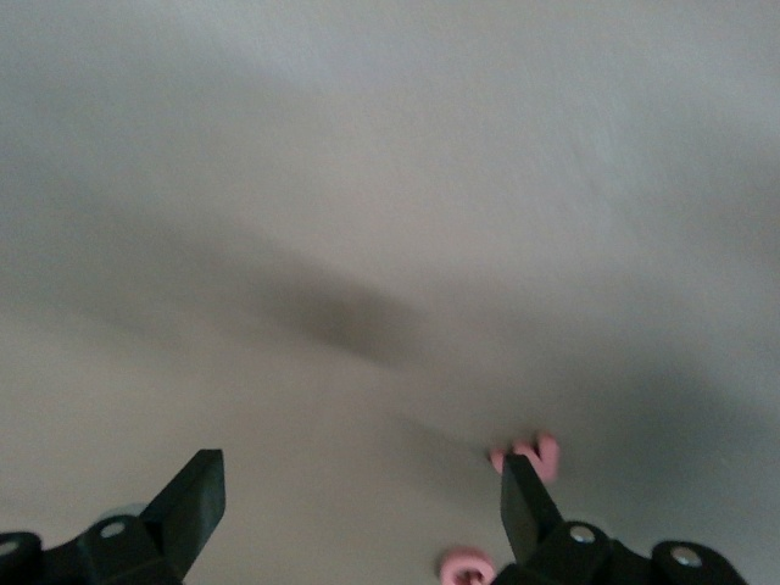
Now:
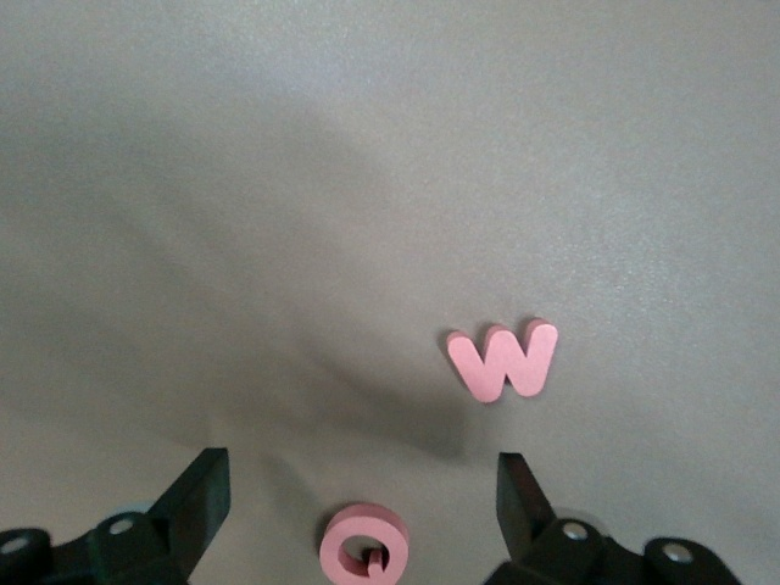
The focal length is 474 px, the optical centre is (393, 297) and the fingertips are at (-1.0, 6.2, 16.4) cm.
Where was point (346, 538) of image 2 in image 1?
[455, 568]
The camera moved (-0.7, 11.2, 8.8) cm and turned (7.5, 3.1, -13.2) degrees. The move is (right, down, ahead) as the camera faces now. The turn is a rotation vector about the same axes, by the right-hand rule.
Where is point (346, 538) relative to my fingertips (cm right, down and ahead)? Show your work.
Match in image 1: (455, 568)
Lens distortion: small
With the camera's turn undone = (455, 568) rotated by (-7.5, -3.1, 13.2) degrees = (357, 661)
Shift in y = 661 − 538 = 123 px
Pixels from centre = 661 − 297 = 364 px
Depth = (focal length × move down − pixels from centre × move ahead) ÷ shift = (474 × 11.2 − 364 × 8.8) ÷ 123 = (5308.8 − 3203.2) ÷ 123 = 2105.6 ÷ 123 = 17.1 cm
Right of the camera = (x − centre x) × depth ÷ focal length = (346 − 393) × 17.1 ÷ 474 = -1.7 cm
Down from the camera = (y − centre y) × depth ÷ focal length = (538 − 297) × 17.1 ÷ 474 = 8.7 cm
From the fingertips = (right, down, depth) − fingertips = (-1.7, 8.7, 17.1) − (-1.0, 6.2, 16.4) = (-0.7, 2.5, 0.7) cm
Between the fingers? no
